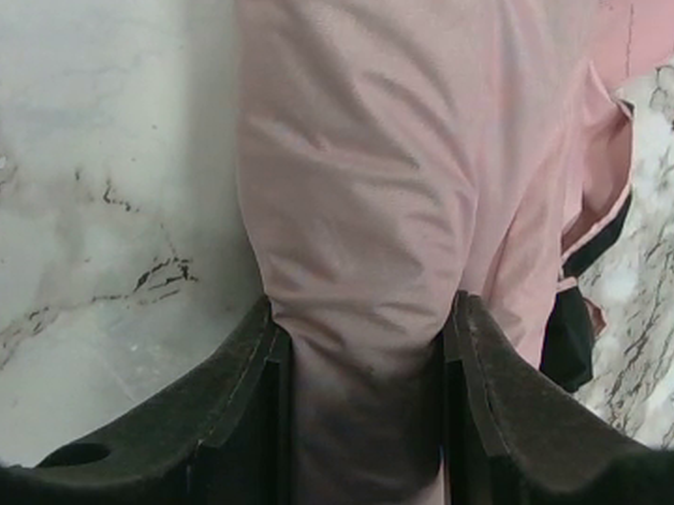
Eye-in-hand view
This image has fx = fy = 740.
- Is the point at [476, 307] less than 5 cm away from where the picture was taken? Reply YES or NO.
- NO
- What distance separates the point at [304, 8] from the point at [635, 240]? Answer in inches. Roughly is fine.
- 5 in
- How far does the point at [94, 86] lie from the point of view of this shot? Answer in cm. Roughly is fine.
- 15 cm
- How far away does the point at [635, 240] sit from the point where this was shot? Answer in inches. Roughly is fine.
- 7 in
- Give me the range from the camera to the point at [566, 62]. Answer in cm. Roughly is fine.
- 13 cm
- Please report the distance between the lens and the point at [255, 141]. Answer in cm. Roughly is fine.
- 12 cm
